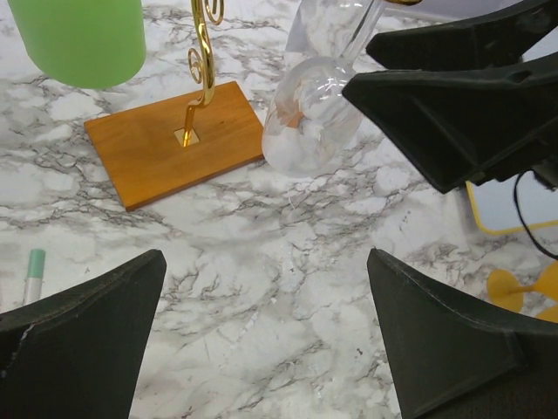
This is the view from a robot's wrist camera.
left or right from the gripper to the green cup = left
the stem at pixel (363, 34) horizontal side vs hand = right
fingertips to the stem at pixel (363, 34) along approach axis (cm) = 22.4
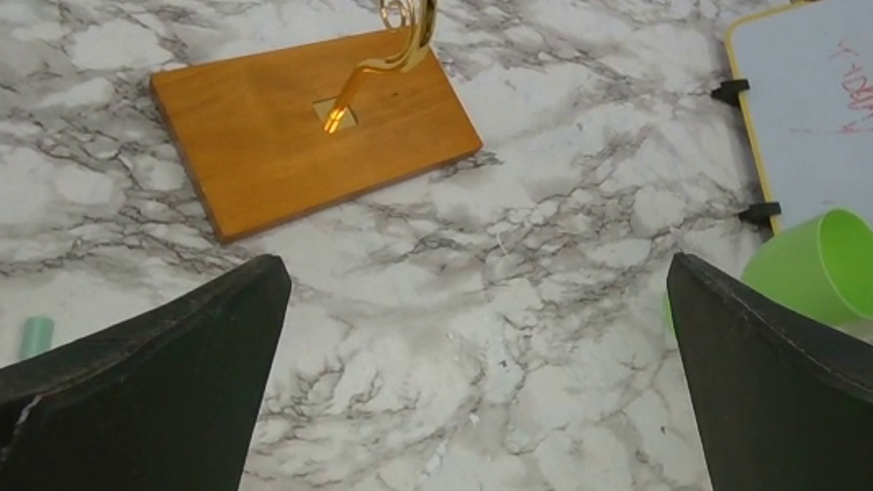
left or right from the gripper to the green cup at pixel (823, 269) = right
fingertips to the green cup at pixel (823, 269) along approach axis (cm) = 15.8
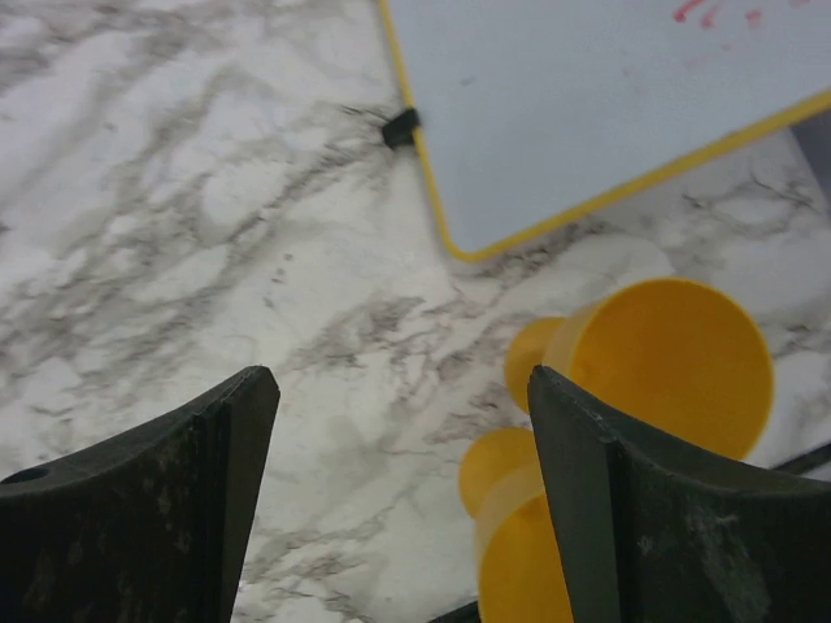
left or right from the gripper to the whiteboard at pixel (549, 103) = right
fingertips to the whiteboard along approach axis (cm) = 17.3
